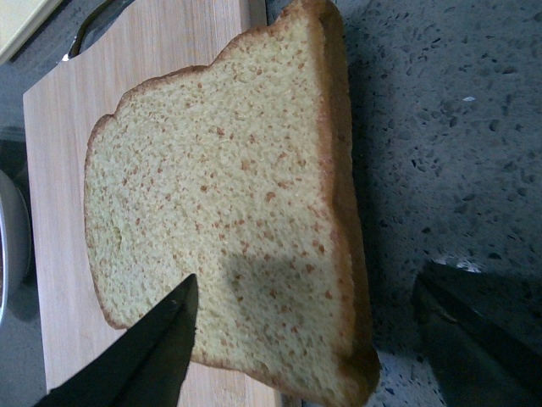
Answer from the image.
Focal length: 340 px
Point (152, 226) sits 0.137 m from the camera.
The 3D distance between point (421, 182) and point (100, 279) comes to 0.152 m.
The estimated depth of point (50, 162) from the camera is 0.238 m.
